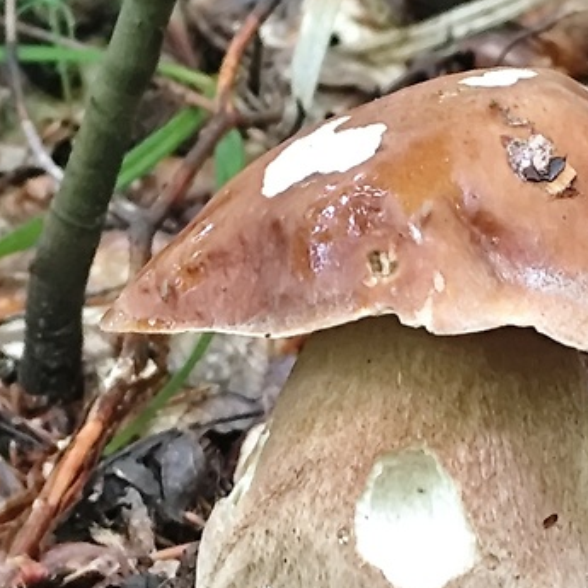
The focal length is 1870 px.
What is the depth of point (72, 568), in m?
0.370
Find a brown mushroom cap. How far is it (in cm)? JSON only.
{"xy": [452, 227], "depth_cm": 28.3}
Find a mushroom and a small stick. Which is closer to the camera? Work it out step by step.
Mushroom: pixel (432, 375), depth ≈ 31.0 cm
Small stick: pixel (77, 461), depth ≈ 38.9 cm
Comparison: 31.0 < 38.9
Closer: mushroom
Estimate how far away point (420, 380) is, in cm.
31.0
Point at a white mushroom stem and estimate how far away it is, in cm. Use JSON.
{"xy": [416, 513], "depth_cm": 30.7}
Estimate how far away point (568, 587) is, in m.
0.308
